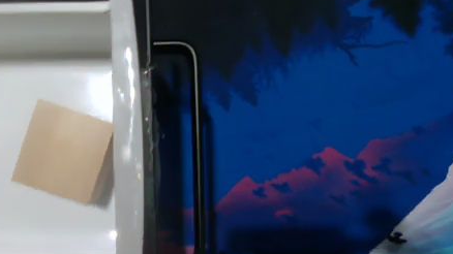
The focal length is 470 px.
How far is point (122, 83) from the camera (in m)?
0.235
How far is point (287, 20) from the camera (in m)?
0.415
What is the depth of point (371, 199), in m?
0.413
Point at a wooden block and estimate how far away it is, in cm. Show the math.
Pixel: (64, 152)
Edge pixels: (57, 194), (83, 113)
Apparent size = √((83 - 57)² + (194 - 113)²) = 85 px
Physical size ≈ 4.9 cm
Distance = focal length × physical size / apparent size = 470 × 4.9 / 85 = 27.1 cm
